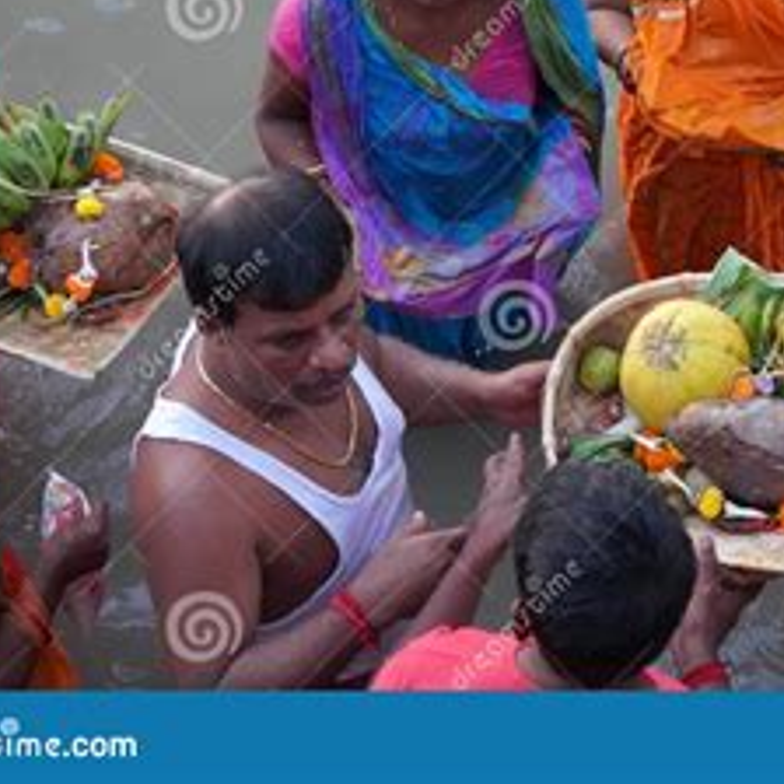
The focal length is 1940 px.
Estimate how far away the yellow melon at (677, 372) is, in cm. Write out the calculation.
Edge pixels: (662, 301), (662, 431)
Actual size ≈ 21.7 cm
Apparent size = 431 - 301 = 130 px
Depth = focal length · actual size / apparent size = 1940 · 21.7 / 130 = 323.8 cm
